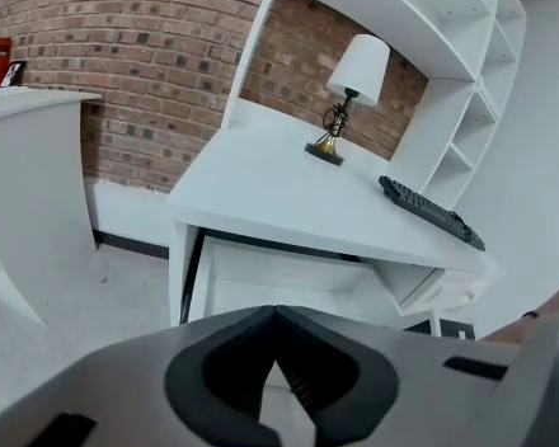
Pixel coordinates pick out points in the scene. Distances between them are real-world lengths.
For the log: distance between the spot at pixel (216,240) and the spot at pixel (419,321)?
Roughly 0.273 m
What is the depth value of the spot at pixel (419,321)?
Roughly 0.132 m
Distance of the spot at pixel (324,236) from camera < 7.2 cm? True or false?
False
